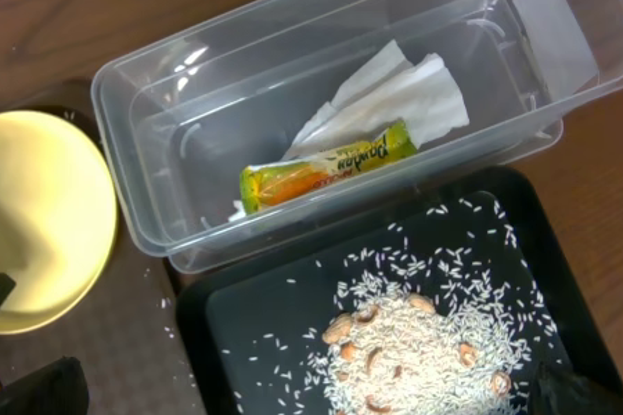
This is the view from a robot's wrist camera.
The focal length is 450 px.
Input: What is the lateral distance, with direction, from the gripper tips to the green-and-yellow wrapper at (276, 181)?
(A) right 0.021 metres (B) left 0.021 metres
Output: B
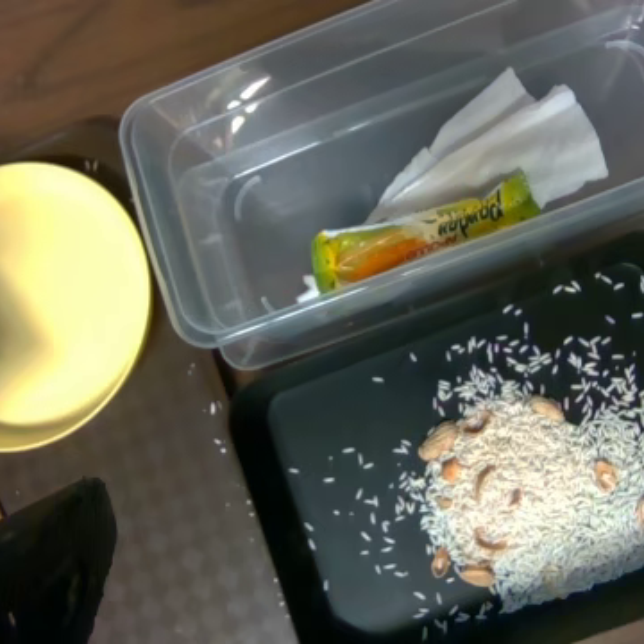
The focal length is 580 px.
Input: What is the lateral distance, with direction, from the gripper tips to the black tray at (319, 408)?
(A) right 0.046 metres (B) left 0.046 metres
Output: B
